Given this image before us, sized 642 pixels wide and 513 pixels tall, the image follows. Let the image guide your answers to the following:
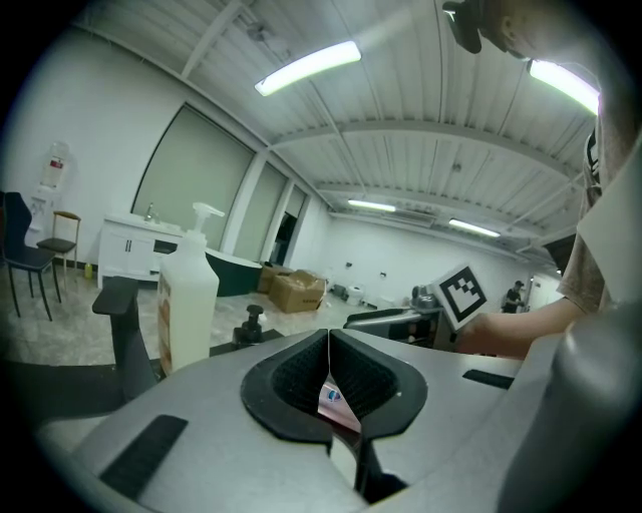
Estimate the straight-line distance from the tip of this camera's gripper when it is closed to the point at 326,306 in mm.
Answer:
3369

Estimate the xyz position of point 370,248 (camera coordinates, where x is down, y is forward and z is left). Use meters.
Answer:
(-0.230, 4.571, -1.393)

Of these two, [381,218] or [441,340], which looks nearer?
[441,340]

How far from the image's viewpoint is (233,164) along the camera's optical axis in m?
2.27

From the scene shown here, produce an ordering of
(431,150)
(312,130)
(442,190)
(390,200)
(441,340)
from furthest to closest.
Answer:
(390,200) > (442,190) > (312,130) > (431,150) > (441,340)

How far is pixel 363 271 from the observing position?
457.1 cm

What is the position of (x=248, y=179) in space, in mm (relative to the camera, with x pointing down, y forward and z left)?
(-1456, 2521, 1462)

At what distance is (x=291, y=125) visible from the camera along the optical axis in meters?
2.06

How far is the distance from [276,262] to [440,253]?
4.63 meters

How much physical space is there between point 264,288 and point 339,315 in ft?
5.24

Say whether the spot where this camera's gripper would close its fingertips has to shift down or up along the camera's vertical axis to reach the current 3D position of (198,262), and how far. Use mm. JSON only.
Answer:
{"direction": "up", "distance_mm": 46}

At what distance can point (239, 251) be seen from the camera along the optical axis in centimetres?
286.5

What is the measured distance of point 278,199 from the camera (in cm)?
341.4

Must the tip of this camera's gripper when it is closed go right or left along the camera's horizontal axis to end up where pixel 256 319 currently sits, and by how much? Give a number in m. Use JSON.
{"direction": "left", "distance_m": 0.158}

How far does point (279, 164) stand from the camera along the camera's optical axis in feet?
9.81

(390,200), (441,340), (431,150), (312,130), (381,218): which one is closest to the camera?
(441,340)

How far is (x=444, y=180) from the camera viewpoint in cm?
211.7

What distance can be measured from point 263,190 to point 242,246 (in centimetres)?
127.9

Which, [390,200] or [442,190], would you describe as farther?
[390,200]

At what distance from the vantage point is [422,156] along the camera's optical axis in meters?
1.88

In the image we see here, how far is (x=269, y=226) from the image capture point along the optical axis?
3.41 meters

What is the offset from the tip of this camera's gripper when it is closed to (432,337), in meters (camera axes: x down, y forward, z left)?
(0.051, 0.048, -0.130)

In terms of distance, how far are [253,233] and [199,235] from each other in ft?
10.61

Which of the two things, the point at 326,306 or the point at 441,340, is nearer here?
the point at 441,340

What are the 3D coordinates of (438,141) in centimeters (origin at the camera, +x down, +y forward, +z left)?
(-154.6, 146.2, -152.2)

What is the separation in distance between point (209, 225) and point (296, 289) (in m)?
1.88

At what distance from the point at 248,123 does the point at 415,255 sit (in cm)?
494.8
